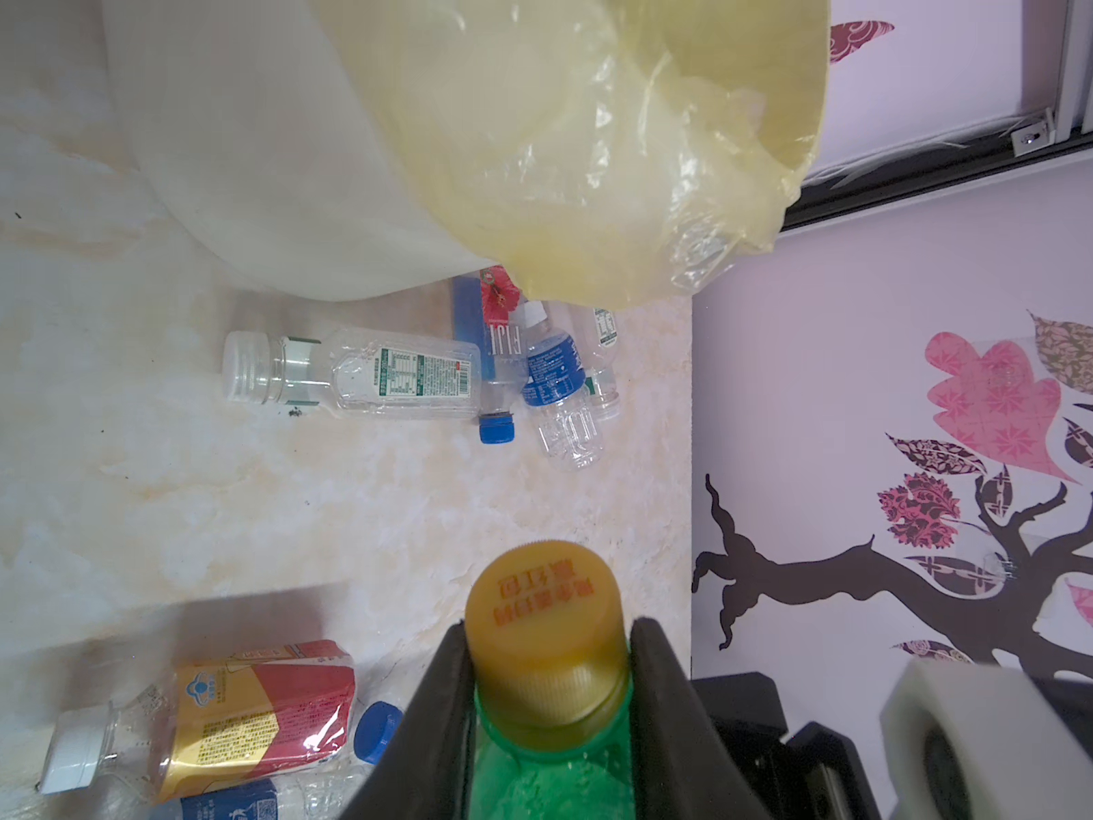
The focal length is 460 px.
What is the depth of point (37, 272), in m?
0.232
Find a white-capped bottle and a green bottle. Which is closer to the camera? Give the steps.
White-capped bottle: pixel (368, 371), depth ≈ 29.6 cm
Green bottle: pixel (546, 624), depth ≈ 7.6 cm
Compare the depths: 7.6 < 29.6
Answer: green bottle
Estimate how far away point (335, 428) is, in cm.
33.4
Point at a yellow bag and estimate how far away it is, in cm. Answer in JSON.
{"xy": [600, 134], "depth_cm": 9.4}
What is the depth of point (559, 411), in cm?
44.0
